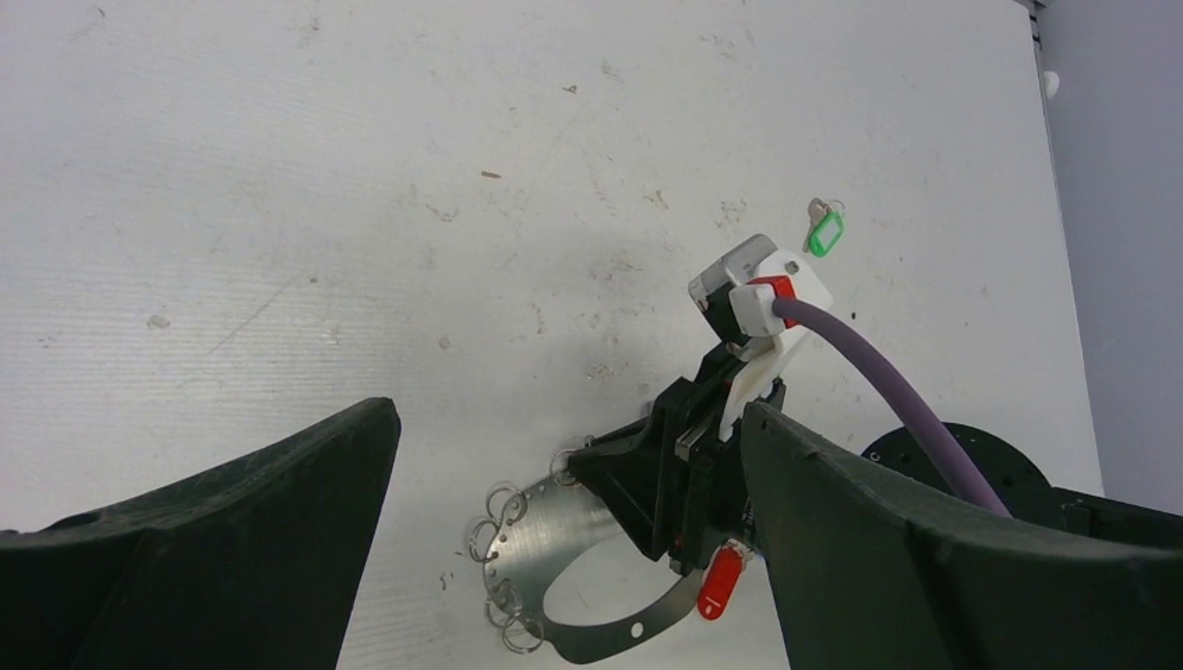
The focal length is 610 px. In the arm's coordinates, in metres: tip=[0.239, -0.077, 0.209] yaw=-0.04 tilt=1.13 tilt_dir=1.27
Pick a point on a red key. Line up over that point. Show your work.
Red key: at (719, 582)
Where the gripper would land: (400, 432)
Gap right in the picture ≈ 0.214 m
Gap up in the picture ≈ -0.096 m
Picture right, in the arm's axes = (cos(yaw), sin(yaw)) = (cos(-0.04), sin(-0.04)) = (0.999, -0.040)
Picture up, in the arm's axes = (-sin(yaw), cos(yaw)) = (0.040, 0.999)
Move = gap right × picture right + gap up × picture up = 0.214 × (0.999, -0.040) + (-0.096) × (0.040, 0.999) = (0.210, -0.104) m
Goal = tip + move = (0.239, -0.077) + (0.210, -0.104) = (0.449, -0.181) m
Distance to move = √(0.210² + (-0.104)²) = 0.234 m
Lined up to begin with (within 0.02 m)? 0.234 ≥ 0.02, so no
